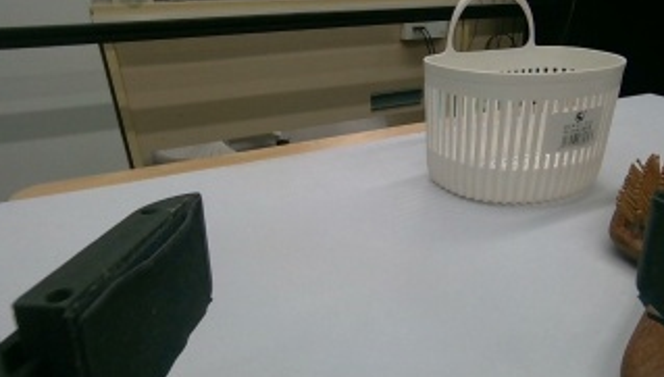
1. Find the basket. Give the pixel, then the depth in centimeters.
523,123, 30 centimetres
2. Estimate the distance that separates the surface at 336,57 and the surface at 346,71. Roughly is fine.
About 6 centimetres
